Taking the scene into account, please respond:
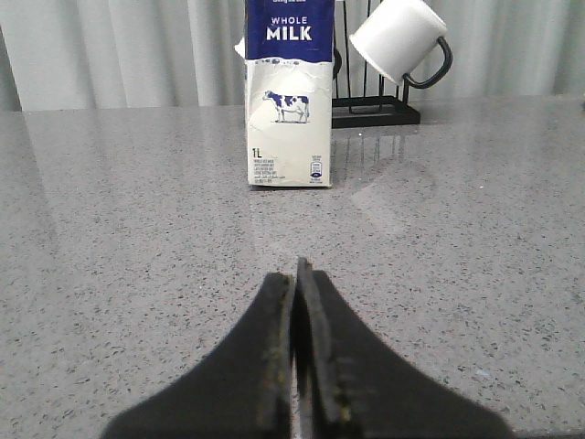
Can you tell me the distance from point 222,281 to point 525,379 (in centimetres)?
16.8

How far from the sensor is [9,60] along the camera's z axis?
28.85 inches

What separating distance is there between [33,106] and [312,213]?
624mm

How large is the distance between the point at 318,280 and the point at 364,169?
0.350 m

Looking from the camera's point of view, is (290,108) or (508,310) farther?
(290,108)

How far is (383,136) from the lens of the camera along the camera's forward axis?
0.560m

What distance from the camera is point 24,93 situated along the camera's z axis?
75.1 cm

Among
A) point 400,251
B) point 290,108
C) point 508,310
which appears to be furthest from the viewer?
point 290,108

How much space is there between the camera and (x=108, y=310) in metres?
0.254

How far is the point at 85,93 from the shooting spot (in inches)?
30.03

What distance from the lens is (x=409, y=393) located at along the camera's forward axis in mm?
65

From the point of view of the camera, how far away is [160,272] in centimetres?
28.9

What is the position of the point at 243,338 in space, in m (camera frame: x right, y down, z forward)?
(-0.009, 0.026, 0.083)

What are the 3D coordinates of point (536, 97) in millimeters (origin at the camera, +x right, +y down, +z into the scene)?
(398, -167, 741)

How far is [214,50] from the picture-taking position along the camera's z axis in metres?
0.733

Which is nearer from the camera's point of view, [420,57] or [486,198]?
[486,198]

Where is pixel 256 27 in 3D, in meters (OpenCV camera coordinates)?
(-0.029, -0.135, 0.354)

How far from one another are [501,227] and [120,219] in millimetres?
294

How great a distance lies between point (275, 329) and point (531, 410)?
15.4cm

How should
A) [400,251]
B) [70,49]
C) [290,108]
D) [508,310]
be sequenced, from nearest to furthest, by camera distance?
[508,310] < [400,251] < [290,108] < [70,49]

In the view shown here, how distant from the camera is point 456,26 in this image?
2.458ft

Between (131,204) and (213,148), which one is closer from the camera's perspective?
(131,204)

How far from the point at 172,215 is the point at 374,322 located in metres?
0.199
